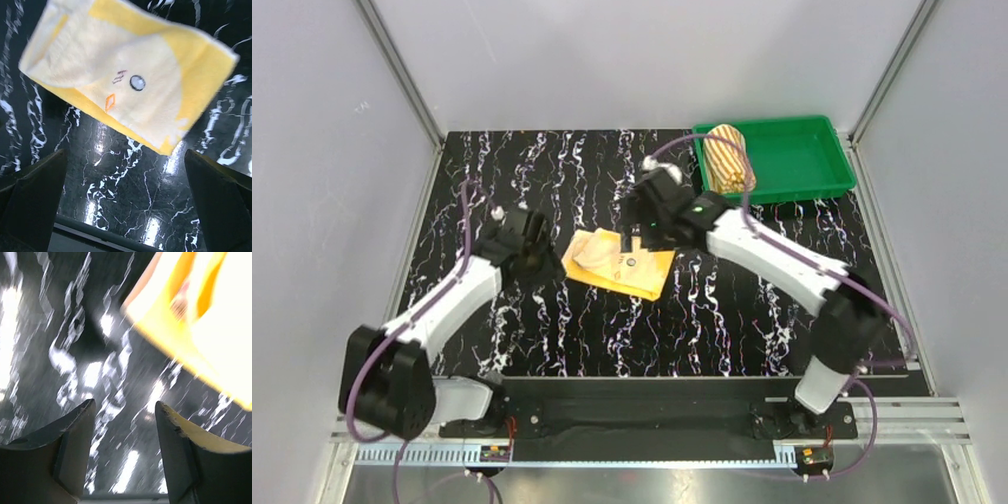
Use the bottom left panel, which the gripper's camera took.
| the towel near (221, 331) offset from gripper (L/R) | Right: 103 mm |
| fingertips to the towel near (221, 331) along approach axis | 102 mm |
